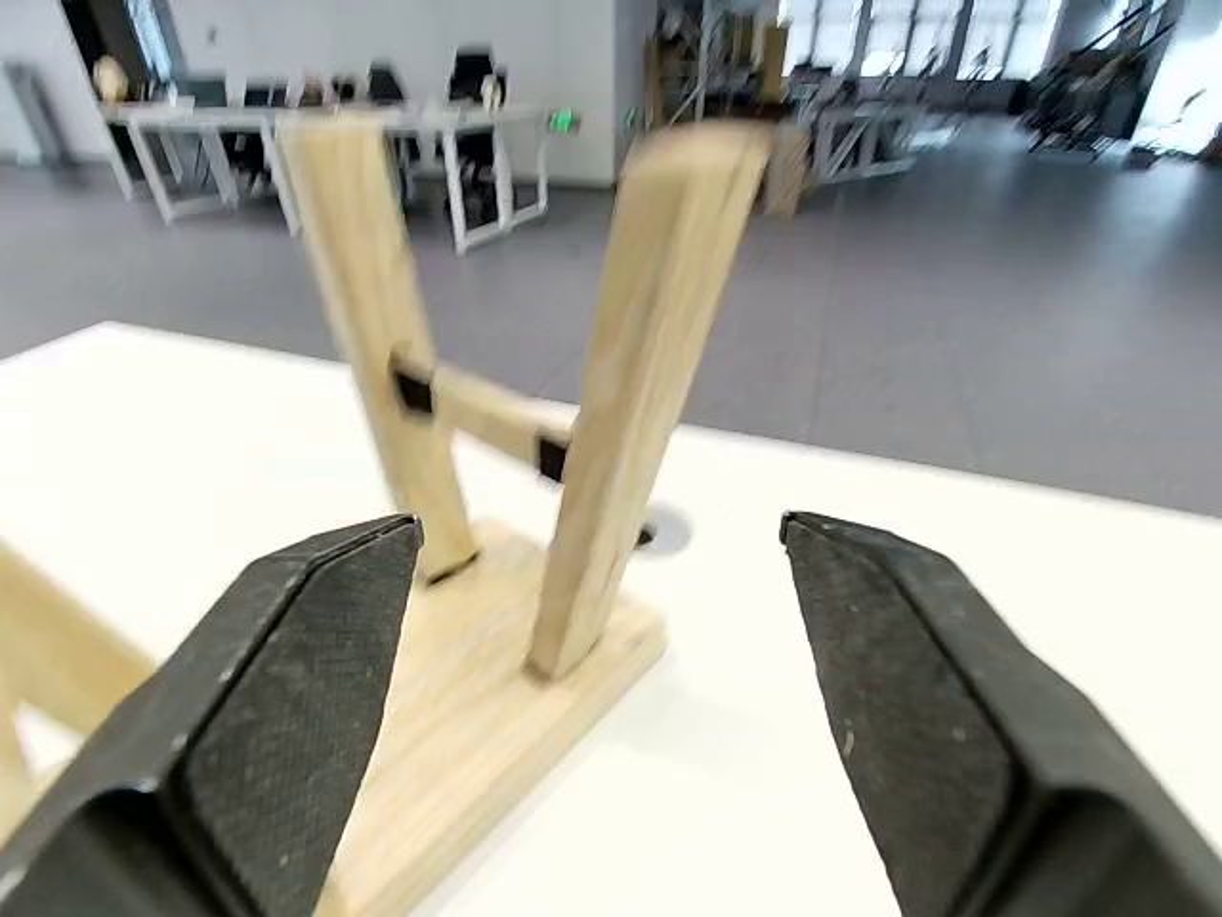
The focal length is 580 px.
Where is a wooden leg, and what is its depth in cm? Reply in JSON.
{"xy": [337, 157], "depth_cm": 18.6}
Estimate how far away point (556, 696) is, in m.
0.258
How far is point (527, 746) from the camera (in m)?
0.241
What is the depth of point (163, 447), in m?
0.459
